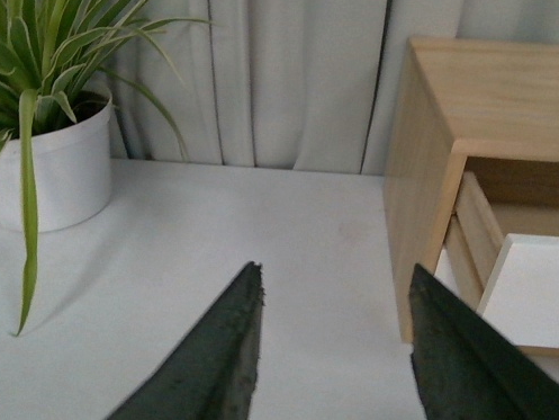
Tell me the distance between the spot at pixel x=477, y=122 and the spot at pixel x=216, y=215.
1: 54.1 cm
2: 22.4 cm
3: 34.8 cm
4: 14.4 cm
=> 3
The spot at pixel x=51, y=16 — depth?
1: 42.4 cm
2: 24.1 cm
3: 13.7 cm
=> 1
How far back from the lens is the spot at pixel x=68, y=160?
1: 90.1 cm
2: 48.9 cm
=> 2
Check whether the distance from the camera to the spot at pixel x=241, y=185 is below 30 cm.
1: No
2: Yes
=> 1
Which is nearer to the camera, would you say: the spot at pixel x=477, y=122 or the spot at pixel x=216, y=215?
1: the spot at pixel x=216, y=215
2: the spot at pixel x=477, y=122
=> 2
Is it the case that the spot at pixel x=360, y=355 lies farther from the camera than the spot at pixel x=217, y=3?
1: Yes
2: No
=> 2
